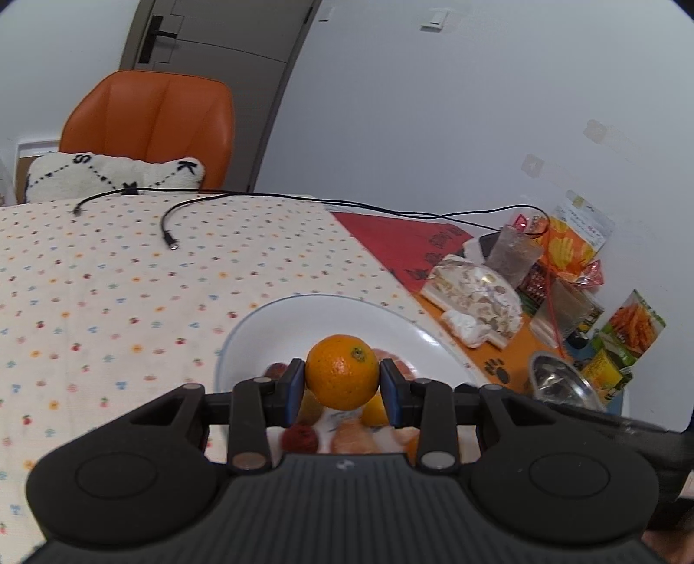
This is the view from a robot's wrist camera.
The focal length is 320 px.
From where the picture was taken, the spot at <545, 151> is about 64.5 cm away.
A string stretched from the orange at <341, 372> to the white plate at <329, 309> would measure 14.5 cm.
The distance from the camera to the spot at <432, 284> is 41.8 cm.
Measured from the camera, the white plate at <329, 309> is 27.6 cm away.
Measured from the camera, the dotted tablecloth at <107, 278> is 24.1 cm away.
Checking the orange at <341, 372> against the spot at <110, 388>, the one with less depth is the orange at <341, 372>.
